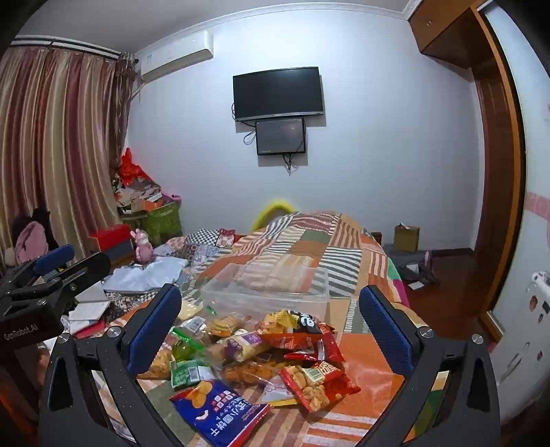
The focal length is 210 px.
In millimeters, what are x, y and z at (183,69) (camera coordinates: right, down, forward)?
(-854, -1581, 1555)

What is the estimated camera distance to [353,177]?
161.6 centimetres

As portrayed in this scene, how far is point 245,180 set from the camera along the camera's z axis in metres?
1.80

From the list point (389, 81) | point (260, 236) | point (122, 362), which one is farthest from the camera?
point (389, 81)

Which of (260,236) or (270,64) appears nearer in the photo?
(260,236)

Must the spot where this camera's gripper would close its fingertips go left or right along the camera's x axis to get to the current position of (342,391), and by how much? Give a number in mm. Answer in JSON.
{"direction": "right", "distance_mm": 99}

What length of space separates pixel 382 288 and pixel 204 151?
1.78 meters

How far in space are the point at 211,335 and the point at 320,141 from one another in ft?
5.31

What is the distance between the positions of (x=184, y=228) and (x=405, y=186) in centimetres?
212.9

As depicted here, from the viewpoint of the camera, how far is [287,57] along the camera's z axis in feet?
4.54

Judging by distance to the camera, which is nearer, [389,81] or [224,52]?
[389,81]

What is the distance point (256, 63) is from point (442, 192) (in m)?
2.05

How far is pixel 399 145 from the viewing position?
144.2 cm

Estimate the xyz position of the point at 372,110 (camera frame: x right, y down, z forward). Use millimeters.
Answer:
(855, -967, 1403)

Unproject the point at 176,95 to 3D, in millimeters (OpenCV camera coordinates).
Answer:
(-913, -1313, 1653)

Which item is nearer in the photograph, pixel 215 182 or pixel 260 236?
pixel 260 236

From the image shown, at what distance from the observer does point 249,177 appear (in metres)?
1.79

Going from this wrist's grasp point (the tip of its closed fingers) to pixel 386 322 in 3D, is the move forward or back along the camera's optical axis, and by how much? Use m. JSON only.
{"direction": "back", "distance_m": 0.051}

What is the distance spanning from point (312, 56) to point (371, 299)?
197.2cm

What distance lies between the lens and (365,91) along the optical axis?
1.36 metres

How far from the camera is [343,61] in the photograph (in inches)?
51.28

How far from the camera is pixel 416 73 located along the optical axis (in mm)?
1172

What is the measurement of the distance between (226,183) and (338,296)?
1.55 meters

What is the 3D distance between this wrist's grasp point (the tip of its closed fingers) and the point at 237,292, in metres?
0.44

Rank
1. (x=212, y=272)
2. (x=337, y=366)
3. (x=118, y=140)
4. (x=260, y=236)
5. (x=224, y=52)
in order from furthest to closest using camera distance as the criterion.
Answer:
(x=118, y=140) → (x=224, y=52) → (x=260, y=236) → (x=212, y=272) → (x=337, y=366)

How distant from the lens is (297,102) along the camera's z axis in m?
1.46

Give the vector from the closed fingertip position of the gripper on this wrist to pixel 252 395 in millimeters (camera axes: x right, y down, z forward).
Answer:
(-23, 195, 98)
